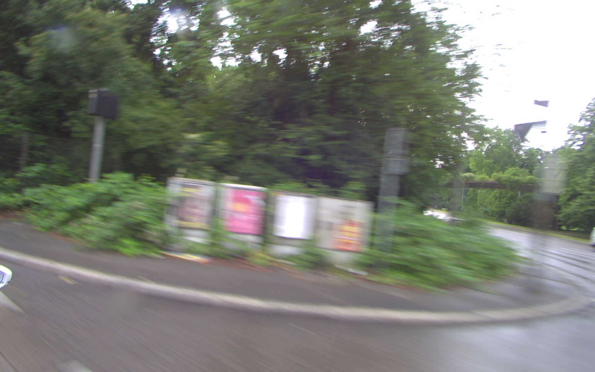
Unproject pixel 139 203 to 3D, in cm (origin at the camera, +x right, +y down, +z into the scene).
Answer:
(-367, 21, 704)

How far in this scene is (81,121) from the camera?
8.37 m

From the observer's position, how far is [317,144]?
34.5ft

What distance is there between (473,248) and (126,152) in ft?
32.1

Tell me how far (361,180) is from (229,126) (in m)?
6.19

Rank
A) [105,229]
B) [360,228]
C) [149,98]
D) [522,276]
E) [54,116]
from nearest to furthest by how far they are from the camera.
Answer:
[105,229] → [360,228] → [54,116] → [522,276] → [149,98]

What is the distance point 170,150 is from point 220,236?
4.84 meters

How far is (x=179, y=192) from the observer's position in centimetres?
599

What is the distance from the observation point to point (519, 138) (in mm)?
7664

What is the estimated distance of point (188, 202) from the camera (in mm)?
6057

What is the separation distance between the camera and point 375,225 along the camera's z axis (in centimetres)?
682

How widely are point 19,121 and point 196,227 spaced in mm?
5924

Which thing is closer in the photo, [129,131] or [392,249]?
[392,249]

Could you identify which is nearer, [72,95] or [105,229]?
[105,229]

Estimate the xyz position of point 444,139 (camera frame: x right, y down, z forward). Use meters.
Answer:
(5.84, -2.12, 12.27)

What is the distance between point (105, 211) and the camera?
6172mm

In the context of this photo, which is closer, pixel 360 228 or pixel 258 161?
pixel 360 228

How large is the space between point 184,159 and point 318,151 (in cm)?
452

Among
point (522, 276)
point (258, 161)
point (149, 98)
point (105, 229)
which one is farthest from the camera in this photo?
point (149, 98)

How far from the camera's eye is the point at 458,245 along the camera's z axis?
7.84 meters

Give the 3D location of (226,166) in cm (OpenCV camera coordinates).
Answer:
(-264, -98, 1110)

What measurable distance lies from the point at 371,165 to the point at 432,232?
577 cm

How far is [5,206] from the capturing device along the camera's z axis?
697cm
